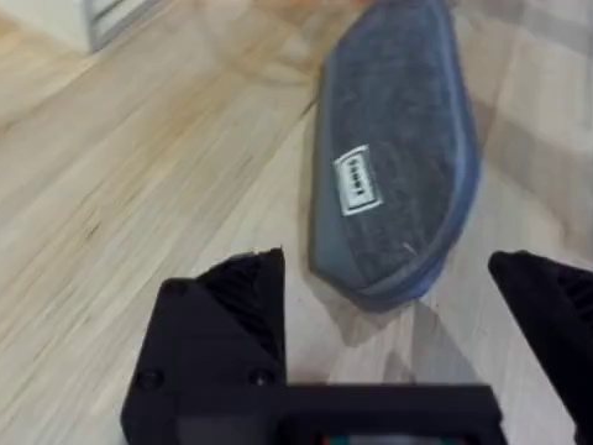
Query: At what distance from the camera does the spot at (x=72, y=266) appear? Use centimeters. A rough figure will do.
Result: roughly 22 cm
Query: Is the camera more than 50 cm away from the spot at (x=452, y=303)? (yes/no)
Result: no
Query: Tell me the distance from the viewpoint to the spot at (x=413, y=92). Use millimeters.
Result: roughly 244 mm
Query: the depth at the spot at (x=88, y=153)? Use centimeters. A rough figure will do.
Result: roughly 26 cm
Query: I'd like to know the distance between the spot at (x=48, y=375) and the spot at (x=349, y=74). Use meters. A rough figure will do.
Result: roughly 0.23 m
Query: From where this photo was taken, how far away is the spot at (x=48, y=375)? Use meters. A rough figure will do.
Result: roughly 0.20 m
